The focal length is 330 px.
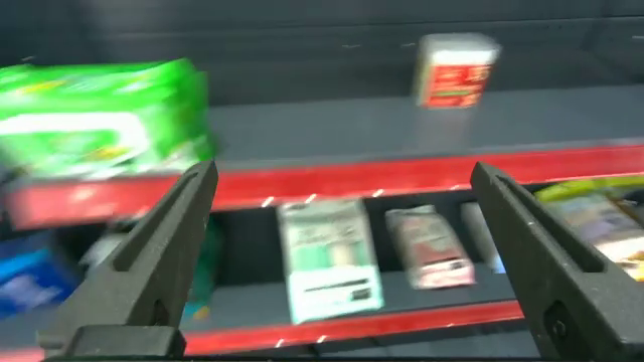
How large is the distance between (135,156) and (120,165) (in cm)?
2.7

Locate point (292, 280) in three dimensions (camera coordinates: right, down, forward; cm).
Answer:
(-5.4, 18.3, 65.2)

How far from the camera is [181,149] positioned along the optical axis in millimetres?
345

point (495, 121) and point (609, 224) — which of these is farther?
point (609, 224)

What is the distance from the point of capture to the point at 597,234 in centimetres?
75.8

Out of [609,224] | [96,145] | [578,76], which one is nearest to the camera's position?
[96,145]

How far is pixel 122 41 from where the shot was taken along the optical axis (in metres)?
0.583

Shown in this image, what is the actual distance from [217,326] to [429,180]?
0.541 metres

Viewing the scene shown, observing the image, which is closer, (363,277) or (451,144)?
(451,144)

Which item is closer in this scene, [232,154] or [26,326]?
[232,154]

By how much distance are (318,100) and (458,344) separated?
0.862 m

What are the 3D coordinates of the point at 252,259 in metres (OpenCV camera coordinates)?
(-0.163, 0.175, 0.798)

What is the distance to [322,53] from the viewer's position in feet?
2.006

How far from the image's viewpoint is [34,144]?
1.106 feet

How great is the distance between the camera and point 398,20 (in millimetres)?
588

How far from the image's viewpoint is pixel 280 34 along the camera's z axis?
0.589 metres

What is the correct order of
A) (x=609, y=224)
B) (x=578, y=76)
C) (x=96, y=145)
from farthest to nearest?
(x=609, y=224) → (x=578, y=76) → (x=96, y=145)

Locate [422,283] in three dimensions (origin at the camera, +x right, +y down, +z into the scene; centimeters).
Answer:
(21.4, 20.2, 69.6)

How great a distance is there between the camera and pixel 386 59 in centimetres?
59.8

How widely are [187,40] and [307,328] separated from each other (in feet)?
1.947

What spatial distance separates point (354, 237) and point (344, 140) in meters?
0.334

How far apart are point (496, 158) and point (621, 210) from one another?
64.6 cm

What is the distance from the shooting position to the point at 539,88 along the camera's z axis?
495mm
